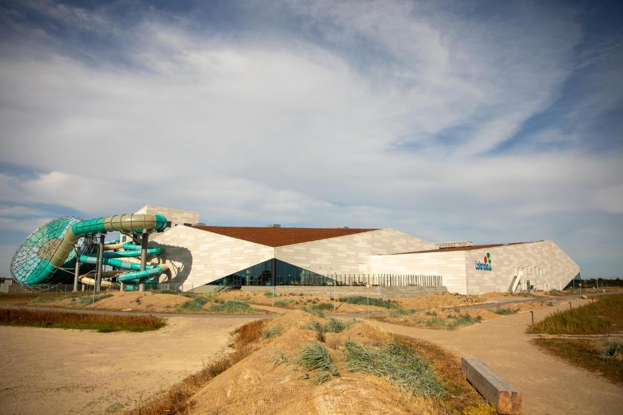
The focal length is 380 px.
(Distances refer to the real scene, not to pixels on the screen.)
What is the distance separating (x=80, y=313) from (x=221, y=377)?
20821 millimetres

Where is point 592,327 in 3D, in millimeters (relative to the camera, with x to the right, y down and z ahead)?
(13625, 5804, 18500)

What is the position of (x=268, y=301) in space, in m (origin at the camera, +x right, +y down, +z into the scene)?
(-4.80, 10.54, 42.72)

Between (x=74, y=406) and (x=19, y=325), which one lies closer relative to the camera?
(x=74, y=406)

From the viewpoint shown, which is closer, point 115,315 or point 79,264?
point 115,315

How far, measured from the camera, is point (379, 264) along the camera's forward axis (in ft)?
207

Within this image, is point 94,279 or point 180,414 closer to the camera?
point 180,414

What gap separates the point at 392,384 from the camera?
6840 millimetres

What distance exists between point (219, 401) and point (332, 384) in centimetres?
285

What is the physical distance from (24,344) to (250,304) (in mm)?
24817

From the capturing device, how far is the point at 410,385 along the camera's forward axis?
24.1 ft

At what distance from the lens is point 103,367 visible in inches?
485

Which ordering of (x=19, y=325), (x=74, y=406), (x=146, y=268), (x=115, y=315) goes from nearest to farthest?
(x=74, y=406) → (x=19, y=325) → (x=115, y=315) → (x=146, y=268)

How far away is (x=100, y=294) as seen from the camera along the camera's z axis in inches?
1496

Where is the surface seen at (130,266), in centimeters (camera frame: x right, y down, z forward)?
(-2866, 934, 6050)

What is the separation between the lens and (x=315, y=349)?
8922mm

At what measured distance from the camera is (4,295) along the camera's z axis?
52.8 meters

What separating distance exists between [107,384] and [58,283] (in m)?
72.2

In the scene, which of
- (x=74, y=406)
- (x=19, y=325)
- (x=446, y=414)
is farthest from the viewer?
(x=19, y=325)

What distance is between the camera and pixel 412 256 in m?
60.0

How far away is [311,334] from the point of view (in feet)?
40.3

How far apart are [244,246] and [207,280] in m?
8.64

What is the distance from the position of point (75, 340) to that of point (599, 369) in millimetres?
19946
